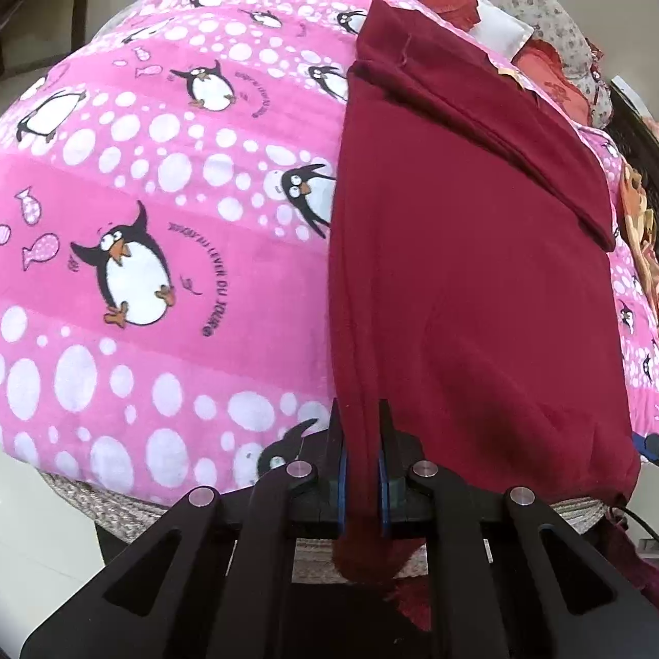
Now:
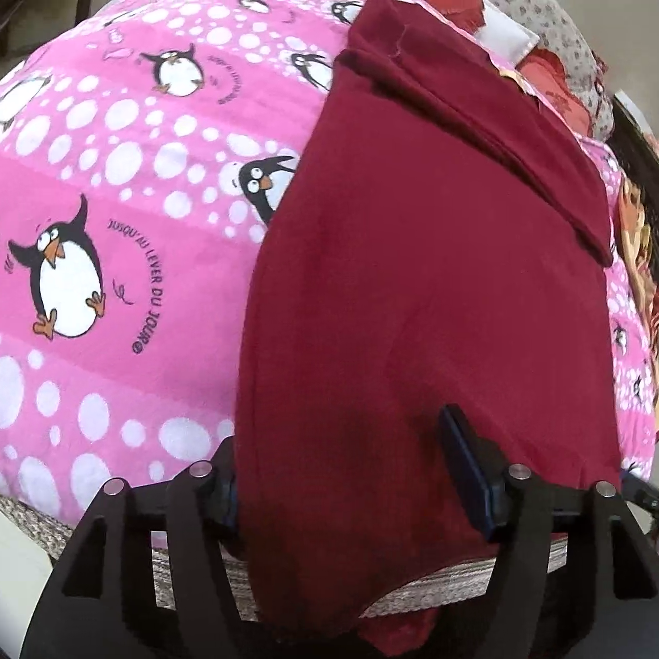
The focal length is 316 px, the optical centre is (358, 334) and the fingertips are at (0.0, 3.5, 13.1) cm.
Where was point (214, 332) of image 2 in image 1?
[277, 317]
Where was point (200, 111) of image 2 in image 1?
[237, 124]
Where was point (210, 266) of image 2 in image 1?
[266, 261]
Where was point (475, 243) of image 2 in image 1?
[487, 234]
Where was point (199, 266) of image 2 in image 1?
[257, 261]
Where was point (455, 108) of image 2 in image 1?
[459, 110]
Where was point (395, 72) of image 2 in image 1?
[404, 80]
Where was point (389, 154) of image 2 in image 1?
[406, 158]
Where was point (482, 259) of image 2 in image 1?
[494, 248]
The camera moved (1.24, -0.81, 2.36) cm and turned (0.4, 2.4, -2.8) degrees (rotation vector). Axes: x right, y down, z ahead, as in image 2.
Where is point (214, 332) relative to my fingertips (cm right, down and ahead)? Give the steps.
Match in image 1: (277, 317)
Lens distortion: too large to triangulate
Estimated depth ≈ 11.1 cm
Right of the camera ≈ -5.4 cm
Down from the camera ≈ -0.1 cm
From the fingertips = (right, down, depth) − fingertips = (-5.4, -0.1, 11.1) − (0.0, 3.5, 13.1) = (-5.4, -3.6, -2.0) cm
Is that point where the fingertips would close? no
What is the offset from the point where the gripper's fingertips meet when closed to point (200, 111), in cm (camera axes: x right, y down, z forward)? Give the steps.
Match in image 1: (237, 124)
Lens distortion: too large to triangulate
Estimated depth ≈ 12.1 cm
Right of the camera ≈ -8.4 cm
Down from the camera ≈ -11.9 cm
From the fingertips = (right, down, depth) − fingertips = (-8.4, -11.9, 12.1) − (0.0, 3.5, 13.1) = (-8.4, -15.4, -1.0) cm
Is that point where the fingertips would close? no
